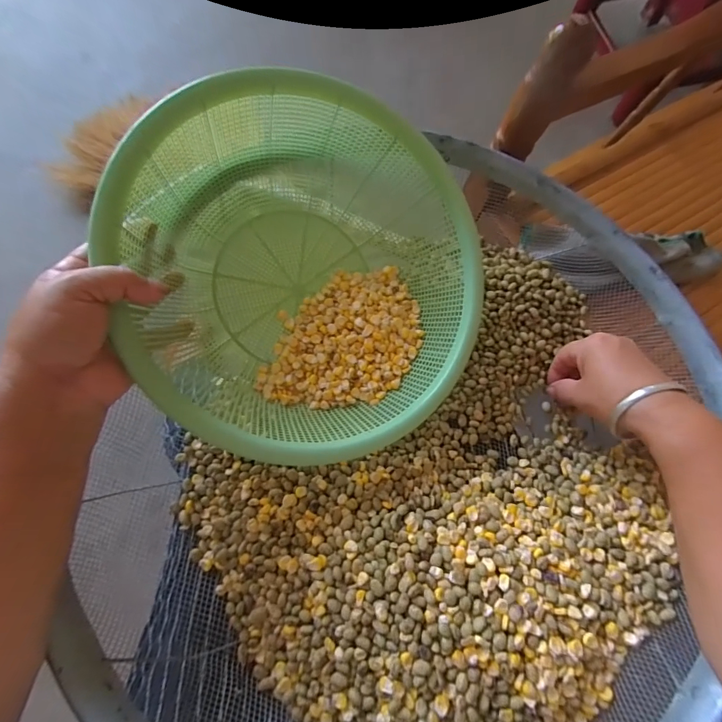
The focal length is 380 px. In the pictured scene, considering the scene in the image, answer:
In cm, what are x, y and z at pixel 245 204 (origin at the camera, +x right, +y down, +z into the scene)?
(-10.7, -14.5, 35.4)

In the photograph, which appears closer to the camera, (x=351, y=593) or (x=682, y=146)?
(x=351, y=593)

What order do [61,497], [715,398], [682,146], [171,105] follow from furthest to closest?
[682,146], [715,398], [171,105], [61,497]

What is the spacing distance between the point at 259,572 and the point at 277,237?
292 millimetres

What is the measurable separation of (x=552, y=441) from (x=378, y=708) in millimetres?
257

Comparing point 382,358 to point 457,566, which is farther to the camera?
point 382,358

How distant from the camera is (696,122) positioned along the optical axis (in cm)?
58.5

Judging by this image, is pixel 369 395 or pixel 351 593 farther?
pixel 369 395

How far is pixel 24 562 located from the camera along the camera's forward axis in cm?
19.5

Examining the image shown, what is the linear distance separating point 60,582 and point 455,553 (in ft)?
0.817

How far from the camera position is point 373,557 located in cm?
28.3

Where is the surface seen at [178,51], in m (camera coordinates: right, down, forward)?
(-0.494, -0.836, 1.030)

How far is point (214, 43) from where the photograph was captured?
106.7 centimetres

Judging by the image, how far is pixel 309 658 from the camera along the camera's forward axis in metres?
0.273

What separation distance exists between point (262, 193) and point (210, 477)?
265 mm

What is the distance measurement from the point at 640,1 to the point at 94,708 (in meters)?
1.845

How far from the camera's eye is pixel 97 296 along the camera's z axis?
22.2cm

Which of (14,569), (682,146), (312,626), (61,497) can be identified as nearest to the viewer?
(14,569)

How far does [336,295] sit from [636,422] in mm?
269

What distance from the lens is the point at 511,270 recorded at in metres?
0.392

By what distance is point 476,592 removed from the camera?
270 millimetres

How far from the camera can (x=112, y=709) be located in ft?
0.682

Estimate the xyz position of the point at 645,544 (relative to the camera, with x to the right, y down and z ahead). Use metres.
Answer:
(0.224, 0.145, 0.300)
